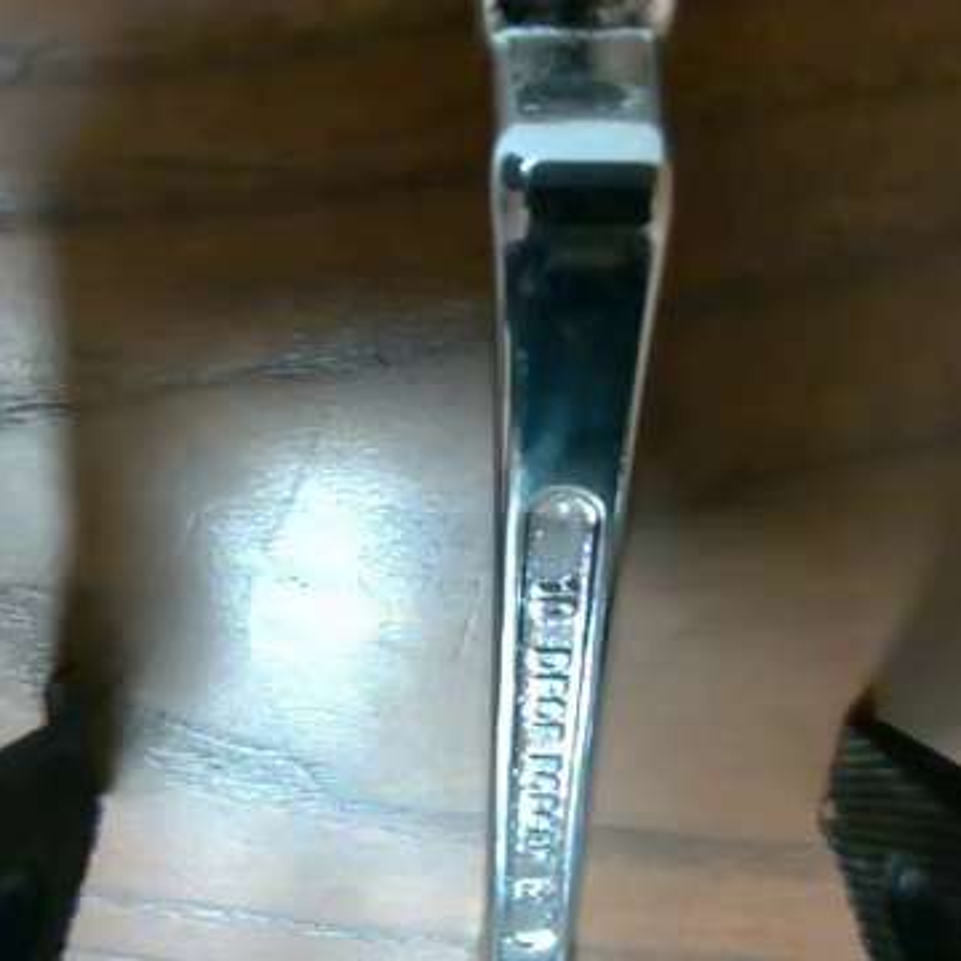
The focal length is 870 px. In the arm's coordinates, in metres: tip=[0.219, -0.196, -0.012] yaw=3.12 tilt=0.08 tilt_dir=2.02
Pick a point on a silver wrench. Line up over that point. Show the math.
Silver wrench: pixel (564, 535)
Spot straight below the gripper: (454, 775)
Offset right in the picture ≈ 0.008 m
Offset up in the picture ≈ 0.040 m
Picture right, in the arm's axes = (cos(yaw), sin(yaw)) = (cos(3.12), sin(3.12)) = (-1.000, 0.022)
Picture up, in the arm's axes = (-sin(yaw), cos(yaw)) = (-0.022, -1.000)
Move = offset right * picture right + offset up * picture up = 0.008 * (-1.000, 0.022) + 0.040 * (-0.022, -1.000) = (-0.009, -0.040) m
Goal = tip + move = (0.219, -0.196) + (-0.009, -0.040) = (0.210, -0.236) m
Length of the move = sqrt((-0.009)^2 + (-0.040)^2) = 0.041 m
Lined up to begin with (within 0.02 m)? 0.041 >= 0.02, so no
